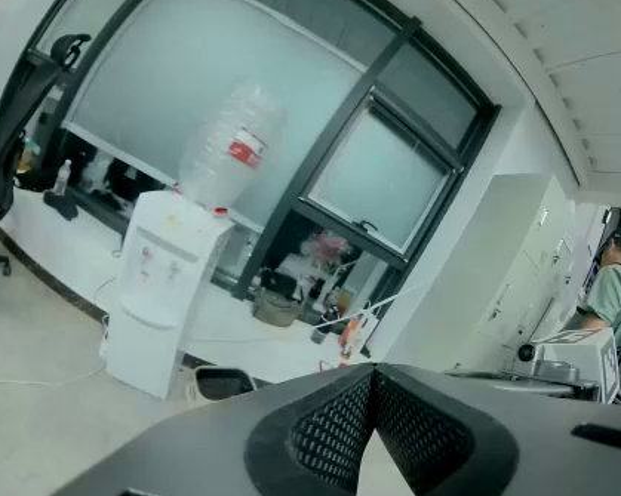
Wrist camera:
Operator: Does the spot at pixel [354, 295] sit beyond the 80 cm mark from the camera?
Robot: Yep
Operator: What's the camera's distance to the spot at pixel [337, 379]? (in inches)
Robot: Approximately 3 in
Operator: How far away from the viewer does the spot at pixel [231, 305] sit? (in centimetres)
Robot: Approximately 127 cm
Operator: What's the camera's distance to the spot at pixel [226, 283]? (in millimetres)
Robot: Approximately 1374 mm
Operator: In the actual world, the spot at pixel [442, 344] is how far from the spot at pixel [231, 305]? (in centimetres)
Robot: Approximately 115 cm
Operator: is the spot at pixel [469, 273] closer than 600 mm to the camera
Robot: Nope
